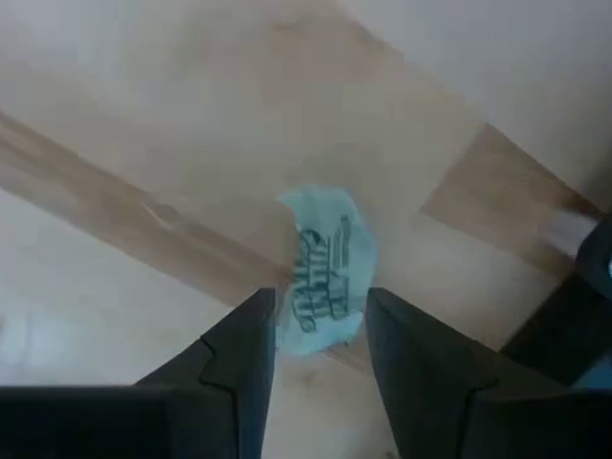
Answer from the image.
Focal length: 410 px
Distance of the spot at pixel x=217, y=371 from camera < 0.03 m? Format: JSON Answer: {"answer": false}
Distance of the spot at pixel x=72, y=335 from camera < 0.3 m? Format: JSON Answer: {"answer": true}
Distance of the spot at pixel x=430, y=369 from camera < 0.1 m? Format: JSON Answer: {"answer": true}
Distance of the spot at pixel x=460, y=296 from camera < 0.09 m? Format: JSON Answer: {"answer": false}
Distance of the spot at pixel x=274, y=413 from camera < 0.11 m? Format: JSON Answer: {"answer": false}
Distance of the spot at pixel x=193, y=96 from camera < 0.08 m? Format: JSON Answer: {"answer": false}
